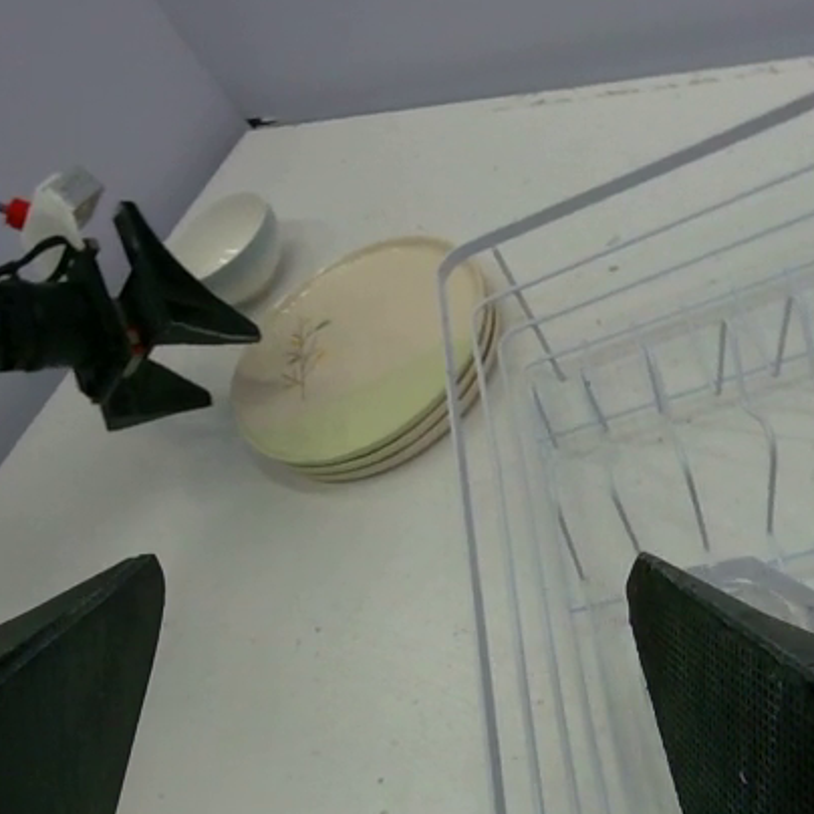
The cream plate at (343, 375) and the dish rack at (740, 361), which one is more close to the robot fingers?
A) the dish rack B) the cream plate
A) the dish rack
